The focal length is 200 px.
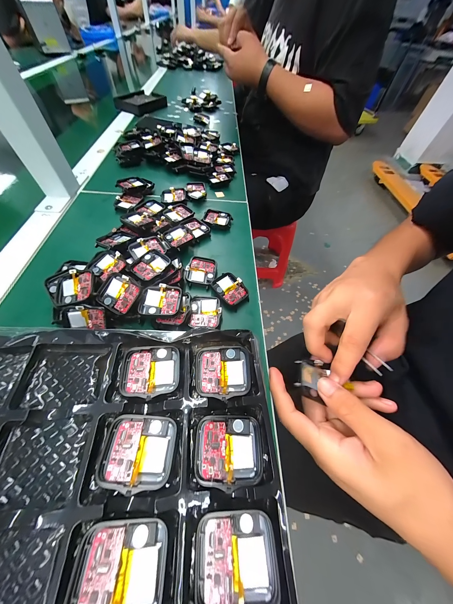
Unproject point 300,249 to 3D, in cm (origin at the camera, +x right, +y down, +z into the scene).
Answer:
(58.2, -41.4, 158.3)

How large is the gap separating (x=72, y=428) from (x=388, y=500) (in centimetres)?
21.3

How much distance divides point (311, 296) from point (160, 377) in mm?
1143

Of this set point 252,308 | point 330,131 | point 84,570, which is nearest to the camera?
point 84,570

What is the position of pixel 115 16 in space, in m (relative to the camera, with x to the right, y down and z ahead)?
(-0.712, -1.825, 1.278)

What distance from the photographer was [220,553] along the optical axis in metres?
0.107

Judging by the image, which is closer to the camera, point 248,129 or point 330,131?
point 330,131

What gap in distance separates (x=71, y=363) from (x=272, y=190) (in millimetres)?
724

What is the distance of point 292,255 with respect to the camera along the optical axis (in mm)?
1595

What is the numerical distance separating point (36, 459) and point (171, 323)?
0.129 m

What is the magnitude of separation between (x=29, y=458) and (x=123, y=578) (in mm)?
83

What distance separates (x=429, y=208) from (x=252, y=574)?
437 millimetres

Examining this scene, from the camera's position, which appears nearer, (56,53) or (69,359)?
(69,359)

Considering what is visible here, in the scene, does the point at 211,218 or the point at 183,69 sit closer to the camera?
the point at 211,218

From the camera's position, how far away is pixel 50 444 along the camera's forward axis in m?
0.125

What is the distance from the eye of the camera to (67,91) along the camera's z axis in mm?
1006

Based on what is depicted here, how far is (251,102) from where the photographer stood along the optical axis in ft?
1.987

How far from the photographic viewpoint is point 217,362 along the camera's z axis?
0.161 meters

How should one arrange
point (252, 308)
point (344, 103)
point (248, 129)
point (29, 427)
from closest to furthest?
point (29, 427) < point (252, 308) < point (344, 103) < point (248, 129)

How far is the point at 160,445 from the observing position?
0.425 ft

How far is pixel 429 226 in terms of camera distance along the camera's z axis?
0.297 metres

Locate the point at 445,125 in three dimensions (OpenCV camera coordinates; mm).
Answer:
(1743, -1409, 1593)

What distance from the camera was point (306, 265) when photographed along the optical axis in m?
1.323
